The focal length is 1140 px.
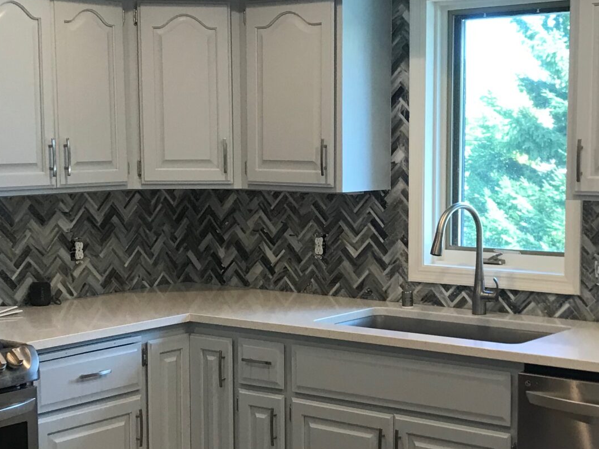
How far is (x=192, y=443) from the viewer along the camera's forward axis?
13.9 feet

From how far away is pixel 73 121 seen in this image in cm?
422

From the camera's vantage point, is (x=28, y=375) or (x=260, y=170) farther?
(x=260, y=170)

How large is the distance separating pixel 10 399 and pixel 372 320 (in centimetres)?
139

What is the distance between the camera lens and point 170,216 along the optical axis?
16.4 feet

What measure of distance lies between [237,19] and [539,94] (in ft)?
3.94

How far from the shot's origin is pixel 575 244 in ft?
13.0

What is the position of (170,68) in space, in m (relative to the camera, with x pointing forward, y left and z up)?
(4.44, 0.50, 0.60)

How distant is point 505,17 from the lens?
13.8 ft

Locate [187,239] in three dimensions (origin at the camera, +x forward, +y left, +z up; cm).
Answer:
(504, 49, -7)

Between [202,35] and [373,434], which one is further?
[202,35]

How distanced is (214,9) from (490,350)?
182cm

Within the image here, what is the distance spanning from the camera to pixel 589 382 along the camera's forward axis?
3.25 meters

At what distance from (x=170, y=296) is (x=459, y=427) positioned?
157 cm

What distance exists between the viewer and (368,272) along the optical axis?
4532 millimetres

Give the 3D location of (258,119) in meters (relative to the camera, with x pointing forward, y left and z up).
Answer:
(4.43, 0.16, 0.40)

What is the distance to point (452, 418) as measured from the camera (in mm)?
3574

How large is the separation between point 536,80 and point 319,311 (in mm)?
1163

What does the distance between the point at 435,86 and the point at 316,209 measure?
2.38 ft

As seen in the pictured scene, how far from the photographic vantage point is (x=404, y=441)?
3.69m

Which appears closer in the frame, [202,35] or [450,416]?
[450,416]
